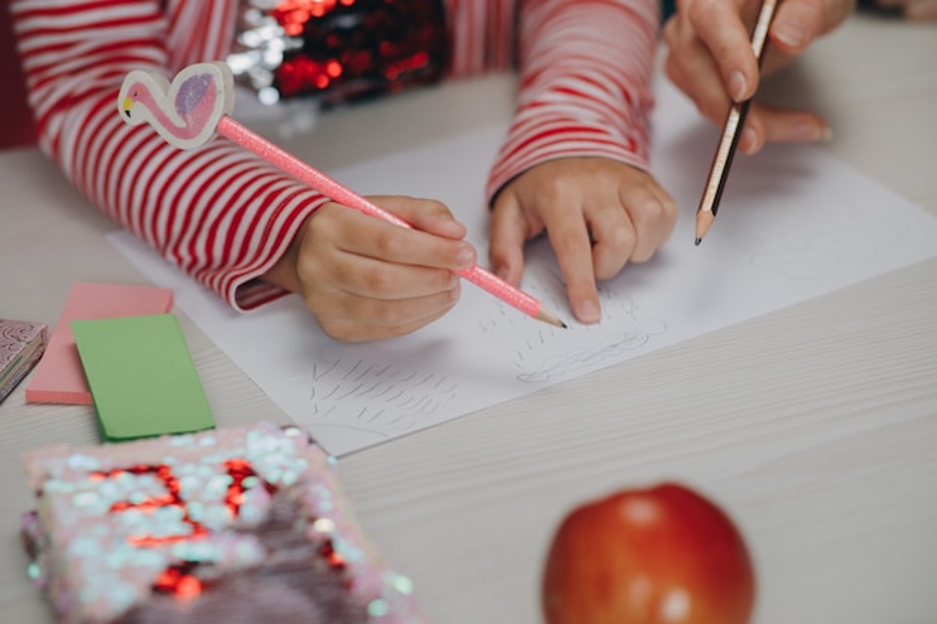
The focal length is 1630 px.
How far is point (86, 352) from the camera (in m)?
0.65
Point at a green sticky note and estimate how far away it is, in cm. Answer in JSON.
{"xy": [141, 376], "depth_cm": 64.4}
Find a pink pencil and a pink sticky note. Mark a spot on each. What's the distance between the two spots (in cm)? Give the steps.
Pink pencil: pixel (214, 117), depth: about 62.3 cm
Pink sticky note: pixel (62, 343), depth: about 67.1 cm
Difference in the image plane: about 11.2 cm
Depth difference = 67.1 - 62.3 = 4.8 cm
Straight-line distance = sqrt(difference in the image plane^2 + depth difference^2) = sqrt(11.2^2 + 4.8^2) = 12.2 cm
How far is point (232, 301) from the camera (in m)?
0.70
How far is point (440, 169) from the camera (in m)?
0.81
